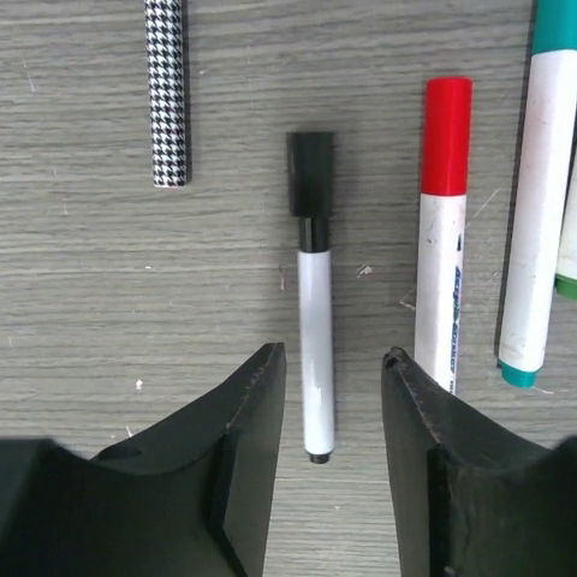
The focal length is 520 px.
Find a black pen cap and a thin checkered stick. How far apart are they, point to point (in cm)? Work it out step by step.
Black pen cap: at (309, 144), depth ≈ 13.8 cm
Thin checkered stick: at (174, 167), depth ≈ 14.8 cm
Gap in the image plane ≈ 3.9 cm
Depth gap = 14.8 − 13.8 = 1.0 cm
Straight-line distance = √(gap in the image plane² + depth gap²) = √(3.9² + 1.0²) = 4.0 cm
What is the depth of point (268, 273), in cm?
16.1
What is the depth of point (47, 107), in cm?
15.3
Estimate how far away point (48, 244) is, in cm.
16.5
